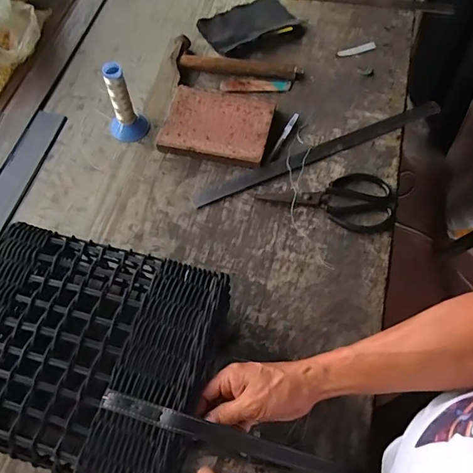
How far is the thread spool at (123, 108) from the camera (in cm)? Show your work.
Edges: (103, 65), (140, 140)
Physical size across the view ~ 14.0 cm
Apparent size = sqrt((140 - 103)**2 + (140 - 65)**2) = 84 px
Focal length ~ 440 px
Depth = focal length * physical size / apparent size = 440 * 14.0 / 84 = 73.3 cm
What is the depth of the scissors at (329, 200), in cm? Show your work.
Edges: (257, 194), (377, 233)
Physical size across the view ~ 20.1 cm
Apparent size = sqrt((377 - 257)**2 + (233 - 194)**2) = 126 px
Depth = focal length * physical size / apparent size = 440 * 20.1 / 126 = 70.2 cm
